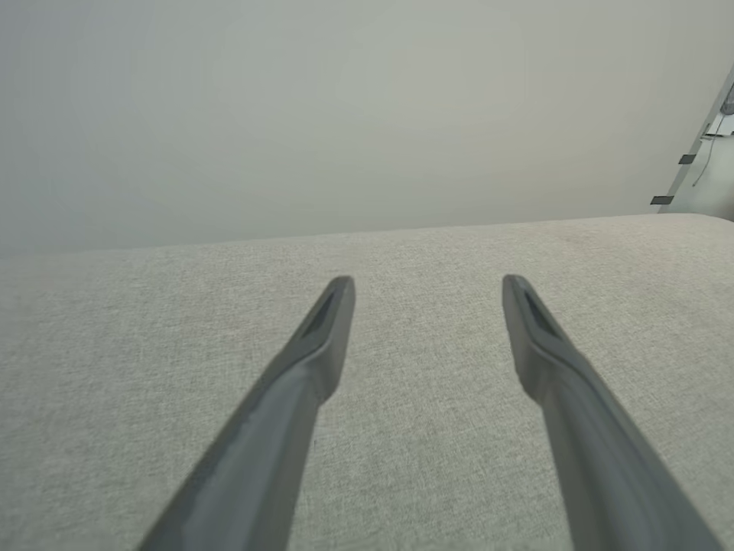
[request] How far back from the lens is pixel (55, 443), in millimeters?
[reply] Approx. 172 mm.
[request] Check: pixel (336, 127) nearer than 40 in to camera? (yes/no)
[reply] Yes.
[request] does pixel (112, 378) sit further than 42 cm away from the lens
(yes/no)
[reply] No.
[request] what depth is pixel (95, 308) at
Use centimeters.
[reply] Approx. 24.6 cm.
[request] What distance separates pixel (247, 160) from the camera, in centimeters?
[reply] Approx. 50.8 cm.
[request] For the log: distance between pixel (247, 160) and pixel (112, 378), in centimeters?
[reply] Approx. 37.0 cm.
